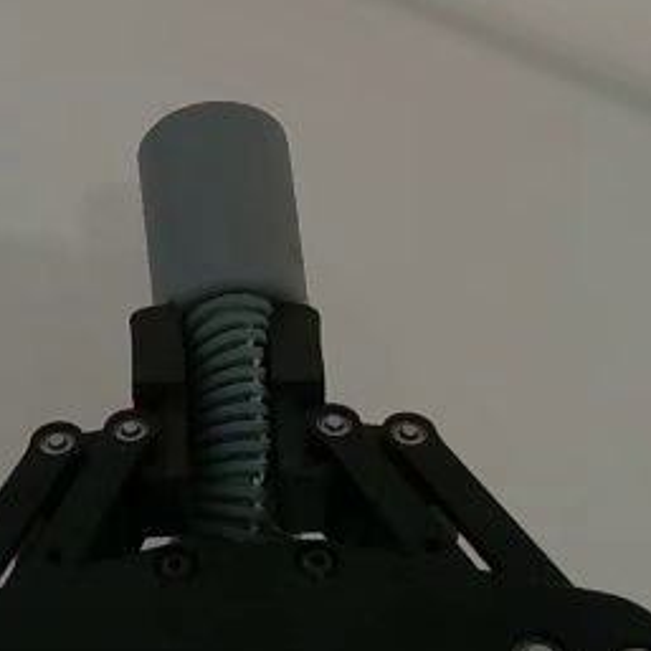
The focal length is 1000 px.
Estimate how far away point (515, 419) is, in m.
0.233
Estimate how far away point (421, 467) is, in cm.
14.2
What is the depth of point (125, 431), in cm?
14.7
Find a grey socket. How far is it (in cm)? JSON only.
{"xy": [219, 196], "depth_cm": 16.2}
